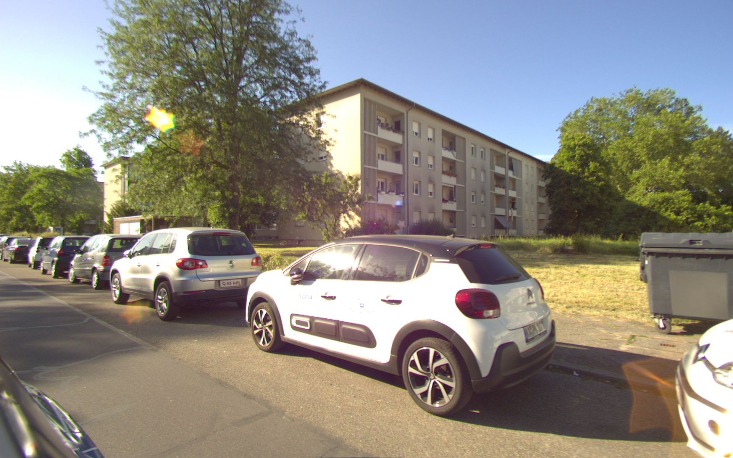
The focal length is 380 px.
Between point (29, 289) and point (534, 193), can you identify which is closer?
point (29, 289)

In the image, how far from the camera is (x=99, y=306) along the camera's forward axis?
8.06 m

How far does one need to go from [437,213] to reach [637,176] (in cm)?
3182

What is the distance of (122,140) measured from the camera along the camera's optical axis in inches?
733

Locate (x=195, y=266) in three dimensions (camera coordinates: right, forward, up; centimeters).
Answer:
(-282, 650, -64)

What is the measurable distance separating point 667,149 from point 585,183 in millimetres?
22852

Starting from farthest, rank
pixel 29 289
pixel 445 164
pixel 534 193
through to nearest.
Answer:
pixel 534 193 > pixel 445 164 > pixel 29 289

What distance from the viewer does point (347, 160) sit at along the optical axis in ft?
102

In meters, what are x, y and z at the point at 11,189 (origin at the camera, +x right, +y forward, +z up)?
(-72.81, 79.31, 7.77)

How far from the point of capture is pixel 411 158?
116 ft

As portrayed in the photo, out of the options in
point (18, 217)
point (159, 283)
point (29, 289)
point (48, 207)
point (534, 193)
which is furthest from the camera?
point (18, 217)

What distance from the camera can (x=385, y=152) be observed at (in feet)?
115

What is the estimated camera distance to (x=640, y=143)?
50.9m

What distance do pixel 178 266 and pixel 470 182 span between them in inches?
1641

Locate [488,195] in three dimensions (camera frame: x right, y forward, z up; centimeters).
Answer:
(1604, 4802, 394)

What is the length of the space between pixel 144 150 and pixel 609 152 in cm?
5887

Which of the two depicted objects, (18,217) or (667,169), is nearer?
(667,169)

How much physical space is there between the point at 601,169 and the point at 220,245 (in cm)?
4164

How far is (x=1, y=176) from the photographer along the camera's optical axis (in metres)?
75.5

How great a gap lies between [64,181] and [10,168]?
35.9 metres

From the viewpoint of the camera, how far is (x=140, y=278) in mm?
7359

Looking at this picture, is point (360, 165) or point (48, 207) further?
point (48, 207)

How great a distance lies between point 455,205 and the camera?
42.1m
